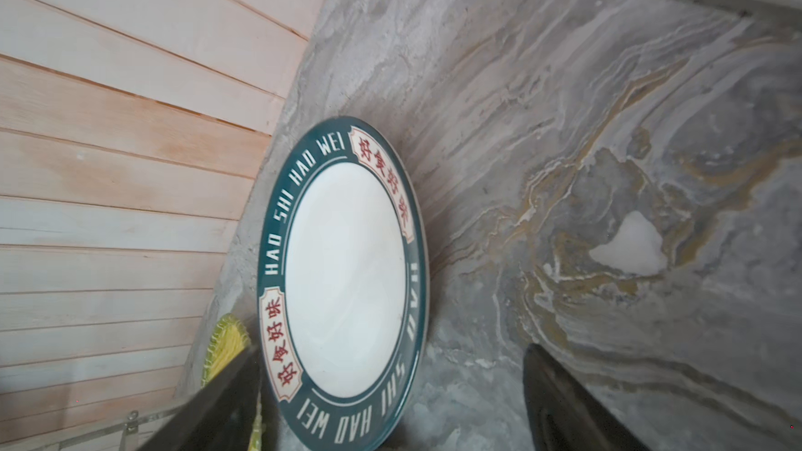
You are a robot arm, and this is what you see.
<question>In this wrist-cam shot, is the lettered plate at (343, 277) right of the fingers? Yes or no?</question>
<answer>No.</answer>
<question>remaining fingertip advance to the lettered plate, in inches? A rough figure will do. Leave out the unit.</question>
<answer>5</answer>
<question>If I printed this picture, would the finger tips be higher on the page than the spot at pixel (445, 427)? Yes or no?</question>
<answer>Yes.</answer>
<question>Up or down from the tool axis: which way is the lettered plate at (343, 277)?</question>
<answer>down</answer>
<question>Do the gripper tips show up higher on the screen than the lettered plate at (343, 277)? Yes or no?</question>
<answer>No.</answer>
